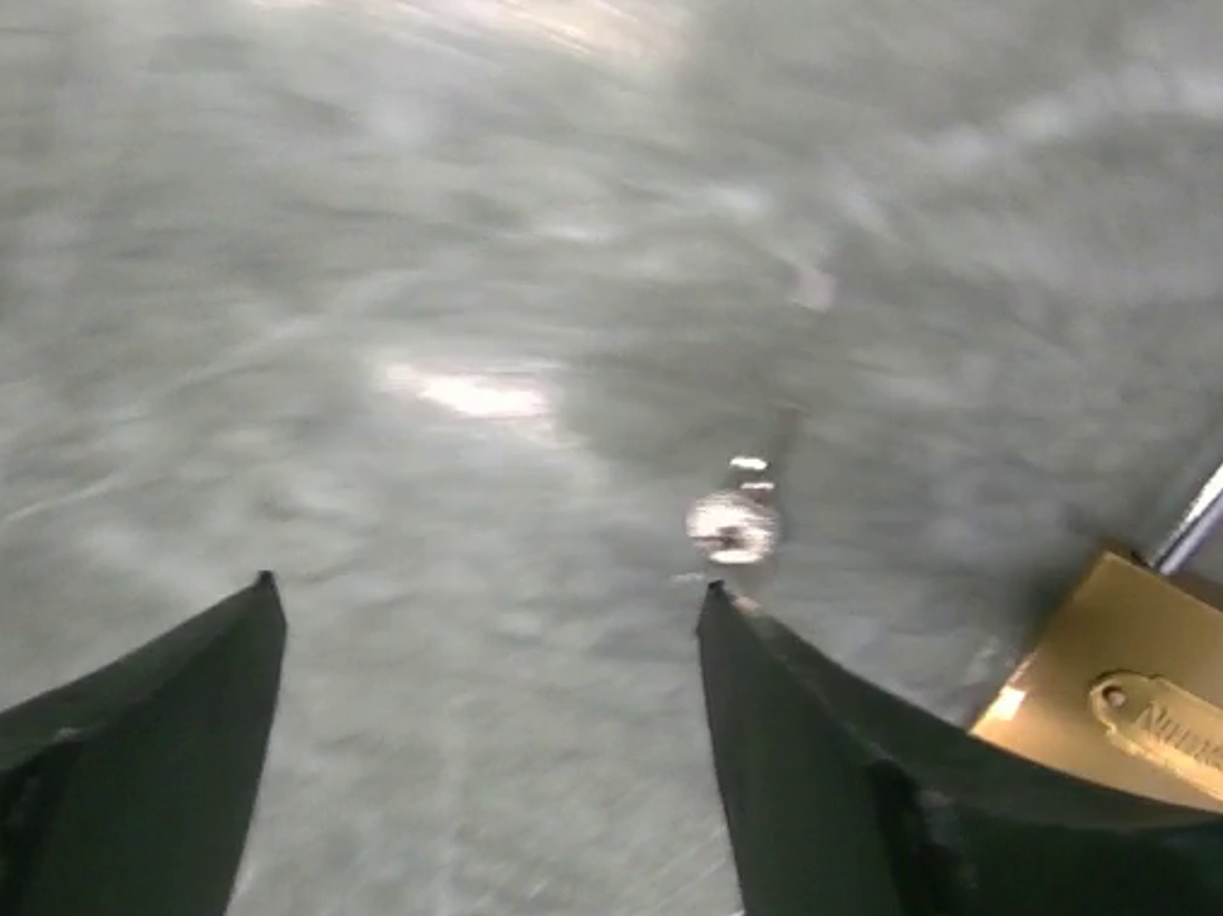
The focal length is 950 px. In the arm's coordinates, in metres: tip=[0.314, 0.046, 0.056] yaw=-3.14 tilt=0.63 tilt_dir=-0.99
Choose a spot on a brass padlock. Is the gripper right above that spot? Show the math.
Brass padlock: pixel (1144, 692)
Going straight down, the gripper lands at: (598, 492)
Offset right in the image ≈ 0.100 m
Offset up in the image ≈ -0.016 m
Image right, in the arm's axes = (cos(yaw), sin(yaw)) = (cos(-3.14), sin(-3.14)) = (-1.000, -0.002)
Image up, in the arm's axes = (-sin(yaw), cos(yaw)) = (0.002, -1.000)
Move = offset right · image right + offset up · image up = 0.100 · (-1.000, -0.002) + (-0.016) · (0.002, -1.000) = (-0.100, 0.016) m
Target = tip + move = (0.314, 0.046) + (-0.100, 0.016) = (0.214, 0.062) m
Distance to move = √((-0.100)² + 0.016²) = 0.101 m
Lined up (within 0.02 m)? 0.101 ≥ 0.02, so no
